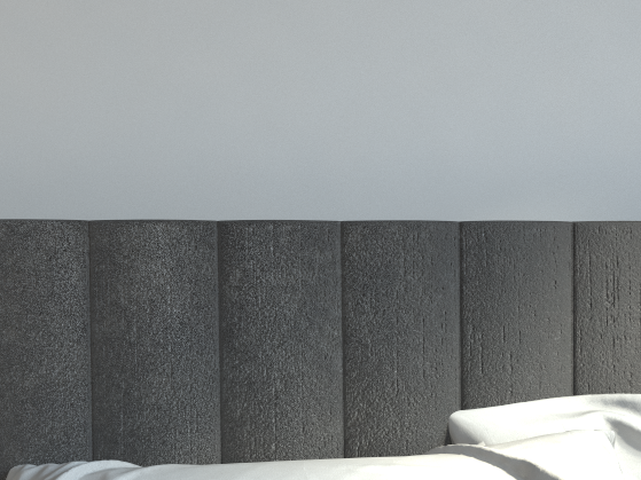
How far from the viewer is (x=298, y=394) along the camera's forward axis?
4.54 ft

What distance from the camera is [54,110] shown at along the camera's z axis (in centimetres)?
151

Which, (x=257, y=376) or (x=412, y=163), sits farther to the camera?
(x=412, y=163)

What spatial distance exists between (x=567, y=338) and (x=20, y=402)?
754 mm

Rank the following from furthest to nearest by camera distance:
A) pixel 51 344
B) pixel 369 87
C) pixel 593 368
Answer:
pixel 369 87 → pixel 593 368 → pixel 51 344

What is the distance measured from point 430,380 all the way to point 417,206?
301 millimetres

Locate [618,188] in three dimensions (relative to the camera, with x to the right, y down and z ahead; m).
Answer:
(0.48, -0.08, 1.63)

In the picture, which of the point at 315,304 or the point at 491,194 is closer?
the point at 315,304

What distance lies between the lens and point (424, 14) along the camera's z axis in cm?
159

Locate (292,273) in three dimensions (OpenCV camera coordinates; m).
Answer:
(-0.04, 0.05, 1.39)

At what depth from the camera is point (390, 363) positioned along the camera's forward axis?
4.60 ft

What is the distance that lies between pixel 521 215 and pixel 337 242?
1.19 feet

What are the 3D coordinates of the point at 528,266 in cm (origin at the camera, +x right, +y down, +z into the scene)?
(29, 4, 143)

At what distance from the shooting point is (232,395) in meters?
1.37

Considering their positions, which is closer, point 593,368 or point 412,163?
point 593,368

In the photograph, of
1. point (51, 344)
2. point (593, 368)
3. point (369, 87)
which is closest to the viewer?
point (51, 344)

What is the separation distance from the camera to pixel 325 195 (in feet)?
5.12

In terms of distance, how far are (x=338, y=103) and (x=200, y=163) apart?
0.23 m

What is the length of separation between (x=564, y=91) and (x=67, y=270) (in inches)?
32.3

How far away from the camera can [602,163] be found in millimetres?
1624

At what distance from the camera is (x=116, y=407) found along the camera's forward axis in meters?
1.35

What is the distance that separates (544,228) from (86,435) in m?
0.69

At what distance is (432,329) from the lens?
141 centimetres
